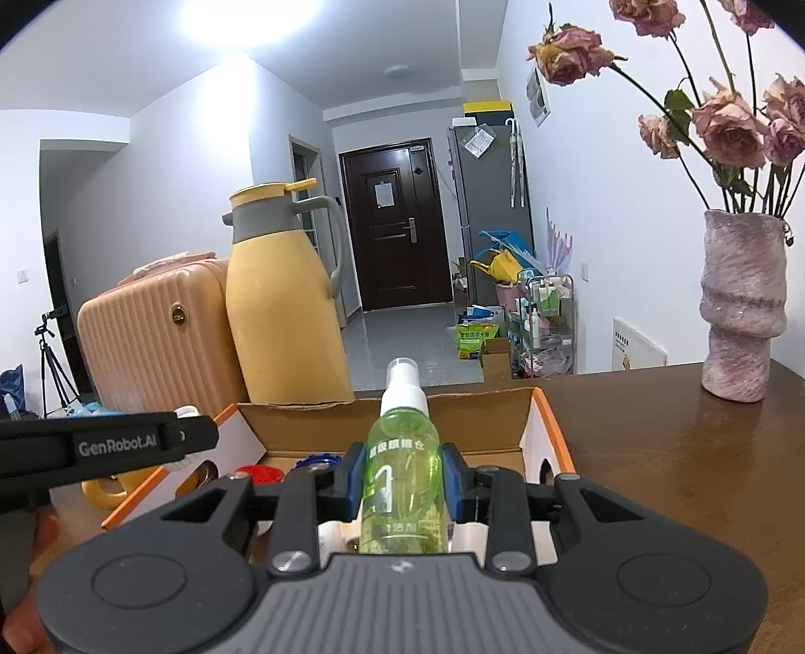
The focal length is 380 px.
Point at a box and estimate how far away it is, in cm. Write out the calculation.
Location: (496, 350)
Endpoints: (480, 360), (511, 358)
Size in the image = sqrt((511 - 480)**2 + (360 - 358)**2) = 31 px
Real size ~ 17.6 cm
Depth = focal length * real size / size in the image = 380 * 17.6 / 31 = 215.7 cm
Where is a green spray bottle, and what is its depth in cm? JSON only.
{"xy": [403, 518], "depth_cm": 10.4}
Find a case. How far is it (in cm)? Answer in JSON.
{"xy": [157, 346], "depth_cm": 43.2}
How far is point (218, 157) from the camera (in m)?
2.282
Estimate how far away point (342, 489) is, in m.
0.094
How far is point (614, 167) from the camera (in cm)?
103.9
